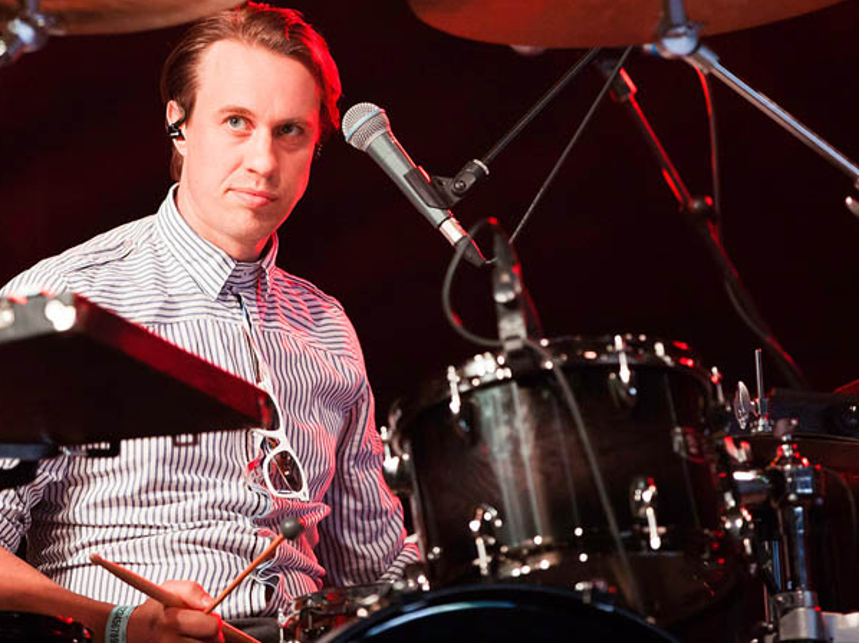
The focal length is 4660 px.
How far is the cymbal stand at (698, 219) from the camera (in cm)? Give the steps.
Edges: (609, 59), (799, 386)
True size across the view: about 34.1 cm
Size in the image = sqrt((799 - 609)^2 + (386 - 59)^2) = 378 px
Distance from the camera = focal length * true size / size in the image = 4660 * 34.1 / 378 = 420.4 cm
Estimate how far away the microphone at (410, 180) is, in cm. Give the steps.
Edges: (342, 118), (486, 261)
True size across the view: about 19.4 cm
Size in the image = sqrt((486 - 342)^2 + (261 - 118)^2) = 203 px
Distance from the camera = focal length * true size / size in the image = 4660 * 19.4 / 203 = 445.3 cm
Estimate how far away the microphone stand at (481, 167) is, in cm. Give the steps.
Edges: (441, 201), (599, 49)
True size across the view: about 20.9 cm
Size in the image = sqrt((599 - 441)^2 + (201 - 49)^2) = 219 px
Distance from the camera = focal length * true size / size in the image = 4660 * 20.9 / 219 = 444.7 cm
